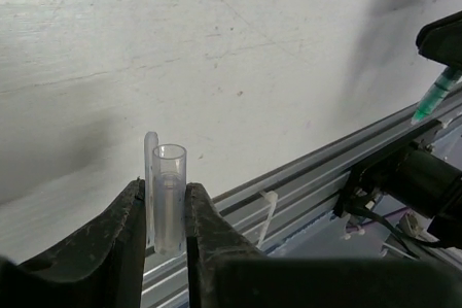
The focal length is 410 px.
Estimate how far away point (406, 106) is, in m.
0.394
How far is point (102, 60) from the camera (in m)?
0.137
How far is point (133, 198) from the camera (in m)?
0.123
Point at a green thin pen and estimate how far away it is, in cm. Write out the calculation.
Location: (451, 75)
Edge pixels: (411, 124), (456, 69)
Size in pixels = sqrt((456 - 411)^2 + (124 - 69)^2) = 71 px
Real size ≈ 4.2 cm
Depth = focal length * real size / size in pixels = 410 * 4.2 / 71 = 24.3 cm
